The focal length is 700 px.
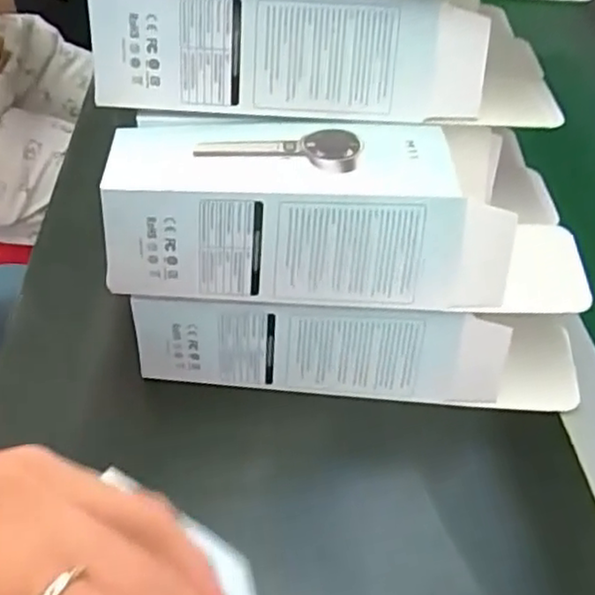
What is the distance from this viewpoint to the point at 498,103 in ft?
1.141

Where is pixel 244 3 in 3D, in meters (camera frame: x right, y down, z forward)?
(-0.024, -0.136, 0.319)

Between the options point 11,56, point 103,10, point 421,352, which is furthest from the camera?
point 11,56

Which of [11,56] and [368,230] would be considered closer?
[368,230]

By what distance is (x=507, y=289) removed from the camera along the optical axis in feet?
1.125

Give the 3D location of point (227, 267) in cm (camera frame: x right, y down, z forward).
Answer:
(-3.3, -1.4, 32.5)

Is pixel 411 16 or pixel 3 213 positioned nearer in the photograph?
pixel 411 16

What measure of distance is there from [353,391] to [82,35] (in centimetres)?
98.9

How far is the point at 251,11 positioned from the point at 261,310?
5.58 inches

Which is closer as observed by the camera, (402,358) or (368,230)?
(368,230)

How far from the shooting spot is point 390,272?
332 mm

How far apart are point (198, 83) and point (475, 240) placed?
0.152m

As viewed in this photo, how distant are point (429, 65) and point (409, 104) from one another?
20 mm

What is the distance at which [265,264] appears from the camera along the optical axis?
32.7 centimetres

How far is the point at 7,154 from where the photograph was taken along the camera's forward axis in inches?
32.79

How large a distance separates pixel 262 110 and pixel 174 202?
75mm

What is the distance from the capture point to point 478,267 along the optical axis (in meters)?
0.334

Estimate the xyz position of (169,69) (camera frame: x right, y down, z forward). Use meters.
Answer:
(-0.061, -0.110, 0.331)

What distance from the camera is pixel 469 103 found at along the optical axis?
0.344m

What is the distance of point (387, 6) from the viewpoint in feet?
1.056

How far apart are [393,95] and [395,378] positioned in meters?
0.143

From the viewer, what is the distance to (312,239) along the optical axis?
32.1 centimetres

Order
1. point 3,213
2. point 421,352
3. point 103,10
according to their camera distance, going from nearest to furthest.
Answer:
point 103,10
point 421,352
point 3,213
